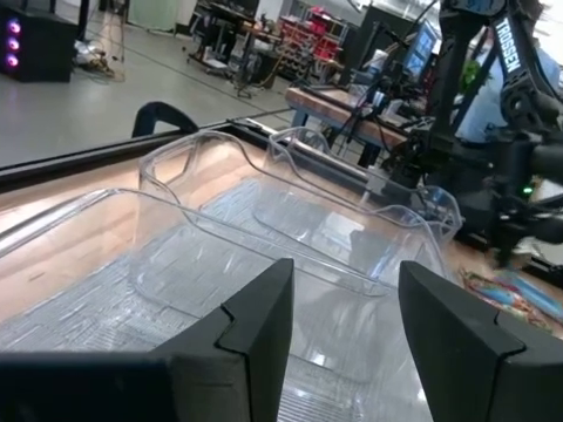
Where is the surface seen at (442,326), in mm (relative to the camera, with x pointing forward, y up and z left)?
(75, -24, -33)

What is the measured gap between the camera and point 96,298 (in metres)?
0.294

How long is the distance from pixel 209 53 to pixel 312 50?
138.4 centimetres

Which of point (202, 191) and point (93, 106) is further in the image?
point (93, 106)

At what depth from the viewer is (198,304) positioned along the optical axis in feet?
1.055

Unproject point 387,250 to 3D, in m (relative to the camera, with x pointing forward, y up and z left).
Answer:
(0.541, -0.057, -0.155)

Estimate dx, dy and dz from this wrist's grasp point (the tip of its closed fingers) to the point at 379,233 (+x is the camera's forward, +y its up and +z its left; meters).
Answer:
(0.478, -0.016, -0.134)

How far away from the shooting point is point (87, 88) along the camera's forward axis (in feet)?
11.804

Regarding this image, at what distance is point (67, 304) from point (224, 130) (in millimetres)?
549

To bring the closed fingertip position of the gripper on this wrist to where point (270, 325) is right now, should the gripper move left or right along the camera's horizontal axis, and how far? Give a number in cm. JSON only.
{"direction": "left", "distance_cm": 2.3}

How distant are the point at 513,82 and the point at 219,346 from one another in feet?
2.022

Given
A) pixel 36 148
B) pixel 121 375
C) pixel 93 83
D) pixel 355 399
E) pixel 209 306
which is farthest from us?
pixel 93 83

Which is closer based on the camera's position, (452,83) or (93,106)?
(452,83)

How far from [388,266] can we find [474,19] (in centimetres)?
44.6

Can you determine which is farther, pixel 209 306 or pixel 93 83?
pixel 93 83

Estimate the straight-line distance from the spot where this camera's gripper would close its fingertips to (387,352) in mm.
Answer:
268

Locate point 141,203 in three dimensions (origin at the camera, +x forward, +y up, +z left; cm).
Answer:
(43.2, 0.8, 15.2)

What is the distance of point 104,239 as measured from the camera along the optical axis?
1.176 ft

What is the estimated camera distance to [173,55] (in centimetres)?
508.8

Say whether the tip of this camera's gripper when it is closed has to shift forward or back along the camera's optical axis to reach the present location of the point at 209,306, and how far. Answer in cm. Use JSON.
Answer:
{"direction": "forward", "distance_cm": 21.5}

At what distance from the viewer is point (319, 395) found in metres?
0.275

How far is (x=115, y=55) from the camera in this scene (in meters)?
4.027

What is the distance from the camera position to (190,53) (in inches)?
202.37

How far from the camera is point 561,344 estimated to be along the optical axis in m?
0.058

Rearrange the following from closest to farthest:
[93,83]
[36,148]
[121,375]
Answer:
1. [121,375]
2. [36,148]
3. [93,83]

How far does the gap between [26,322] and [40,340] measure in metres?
0.018

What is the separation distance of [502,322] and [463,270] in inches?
22.27
